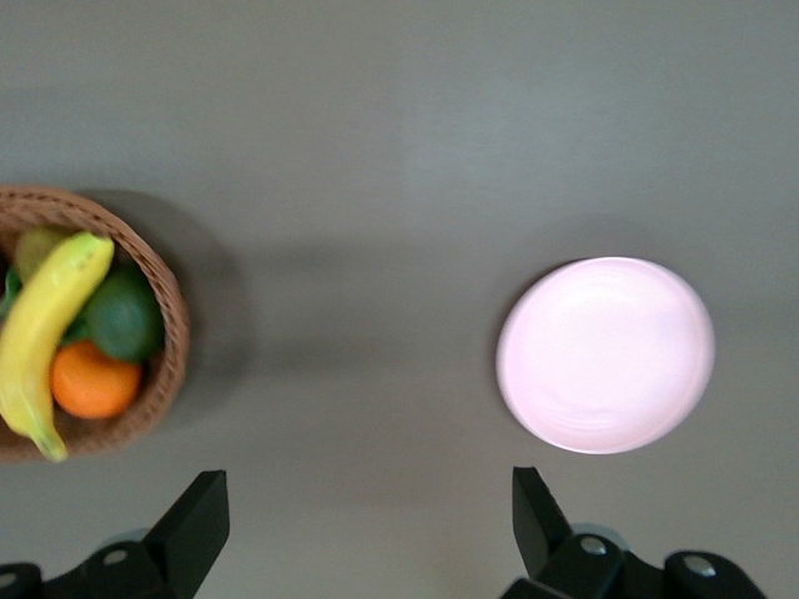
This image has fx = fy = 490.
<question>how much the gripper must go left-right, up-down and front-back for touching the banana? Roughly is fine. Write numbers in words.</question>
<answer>left twenty-nine centimetres, up zero centimetres, forward twenty-four centimetres</answer>
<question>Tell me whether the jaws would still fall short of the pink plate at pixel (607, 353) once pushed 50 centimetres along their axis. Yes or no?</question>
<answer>no</answer>
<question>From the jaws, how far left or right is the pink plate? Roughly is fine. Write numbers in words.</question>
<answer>right twenty-one centimetres</answer>
